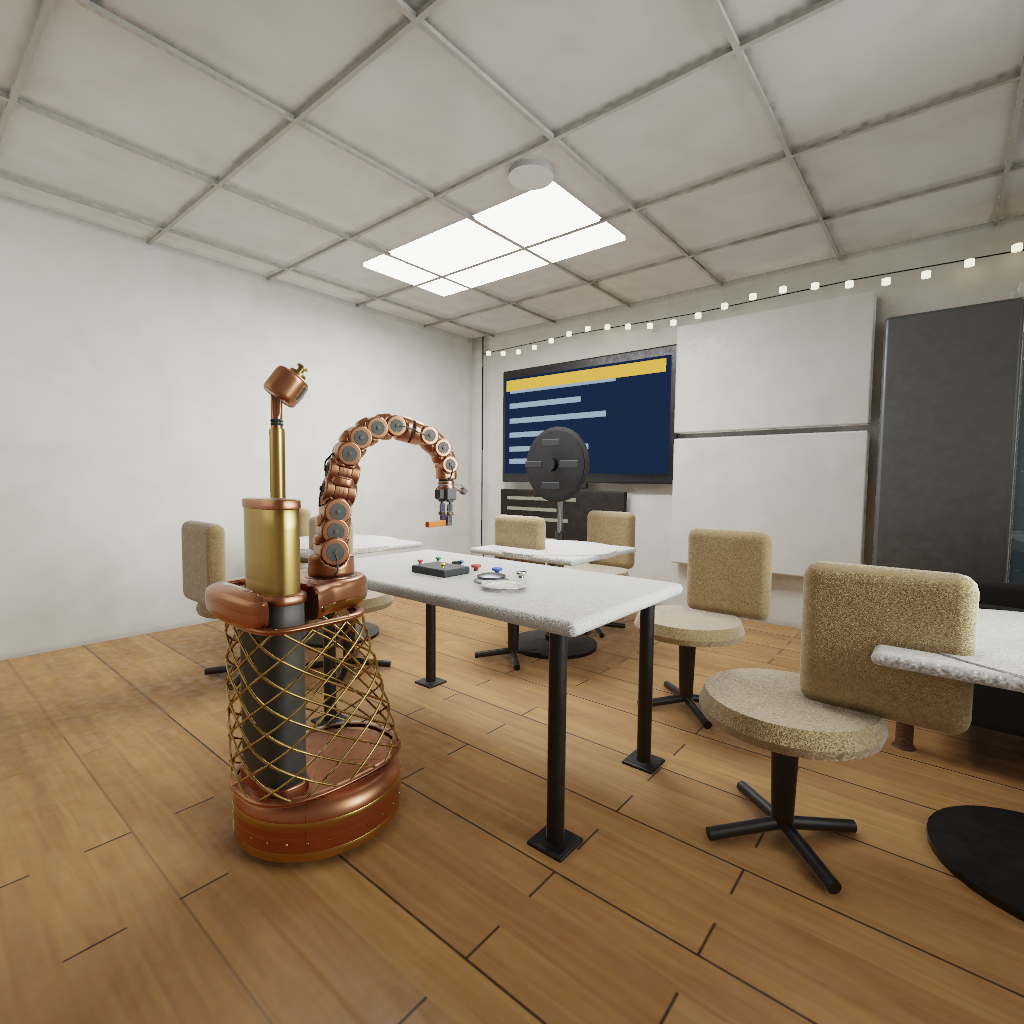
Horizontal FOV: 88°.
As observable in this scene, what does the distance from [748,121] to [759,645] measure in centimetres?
326.0

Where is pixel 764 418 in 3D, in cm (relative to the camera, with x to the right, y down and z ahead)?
(209.2, -77.5, 437.8)

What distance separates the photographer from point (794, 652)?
3.760 m

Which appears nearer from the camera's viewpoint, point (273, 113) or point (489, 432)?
point (273, 113)

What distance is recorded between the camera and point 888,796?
6.689 feet

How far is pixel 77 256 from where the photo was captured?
11.936ft

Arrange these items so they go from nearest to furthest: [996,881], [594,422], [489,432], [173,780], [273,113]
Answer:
[996,881]
[173,780]
[273,113]
[594,422]
[489,432]

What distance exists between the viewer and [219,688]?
3016 mm

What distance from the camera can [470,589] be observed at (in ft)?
6.705

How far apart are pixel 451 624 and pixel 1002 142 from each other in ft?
14.707

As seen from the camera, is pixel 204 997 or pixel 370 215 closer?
pixel 204 997

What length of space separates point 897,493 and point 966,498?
0.378 metres

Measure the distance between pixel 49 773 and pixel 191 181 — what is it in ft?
10.521

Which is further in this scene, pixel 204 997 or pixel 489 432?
pixel 489 432

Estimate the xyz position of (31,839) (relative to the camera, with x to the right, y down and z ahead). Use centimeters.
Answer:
(-159.1, 108.5, 175.0)

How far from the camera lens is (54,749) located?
2326mm

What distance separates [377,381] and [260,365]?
48.41 inches

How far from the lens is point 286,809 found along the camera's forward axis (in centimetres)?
163.0

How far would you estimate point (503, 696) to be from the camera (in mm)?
2944

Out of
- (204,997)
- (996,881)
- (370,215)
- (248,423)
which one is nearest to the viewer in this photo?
(204,997)

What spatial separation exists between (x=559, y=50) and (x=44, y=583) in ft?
14.301

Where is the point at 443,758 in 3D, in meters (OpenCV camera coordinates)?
(-0.296, 1.065, 2.284)

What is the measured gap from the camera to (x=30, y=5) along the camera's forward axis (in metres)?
1.990
